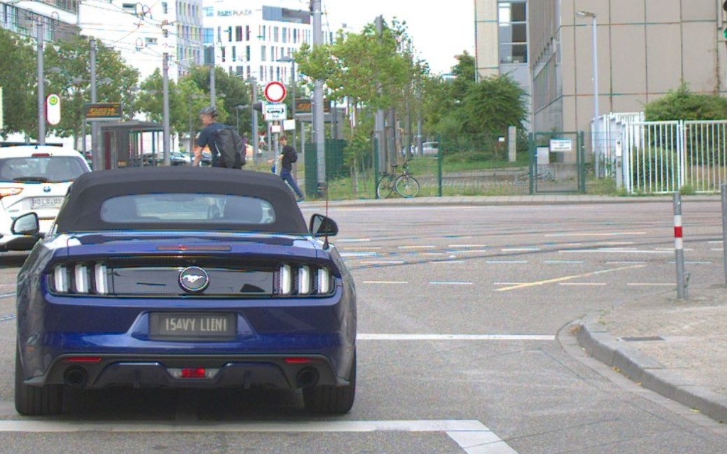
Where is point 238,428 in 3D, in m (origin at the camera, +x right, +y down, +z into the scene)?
(-0.68, 1.09, 13.21)

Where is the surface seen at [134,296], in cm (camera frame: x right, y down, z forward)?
(-117, 35, 1245)

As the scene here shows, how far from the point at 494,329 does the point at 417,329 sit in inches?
28.0

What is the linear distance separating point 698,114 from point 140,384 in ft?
187

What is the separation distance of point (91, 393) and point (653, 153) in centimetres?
5260

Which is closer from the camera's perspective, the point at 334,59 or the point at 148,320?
the point at 148,320

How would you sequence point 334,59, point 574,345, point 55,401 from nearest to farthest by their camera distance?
point 55,401
point 574,345
point 334,59

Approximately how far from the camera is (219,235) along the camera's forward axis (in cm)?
1304

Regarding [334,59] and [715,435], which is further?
[334,59]

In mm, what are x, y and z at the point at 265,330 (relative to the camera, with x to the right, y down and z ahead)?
(-500, 521, 12396)

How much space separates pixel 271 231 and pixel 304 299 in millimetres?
565

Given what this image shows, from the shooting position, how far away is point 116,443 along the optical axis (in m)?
12.5

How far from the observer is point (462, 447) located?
1240 cm

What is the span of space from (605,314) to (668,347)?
171 inches

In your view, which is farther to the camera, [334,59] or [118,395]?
[334,59]

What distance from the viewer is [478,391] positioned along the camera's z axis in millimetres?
15309

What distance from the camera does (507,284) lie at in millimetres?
25429

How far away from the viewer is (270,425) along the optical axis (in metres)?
13.4

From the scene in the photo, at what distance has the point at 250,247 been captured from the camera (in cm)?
1281

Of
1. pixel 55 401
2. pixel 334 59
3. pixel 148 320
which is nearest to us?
pixel 148 320

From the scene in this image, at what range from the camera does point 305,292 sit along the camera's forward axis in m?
12.6

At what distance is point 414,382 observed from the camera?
15.8m

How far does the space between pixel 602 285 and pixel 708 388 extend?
10287 millimetres
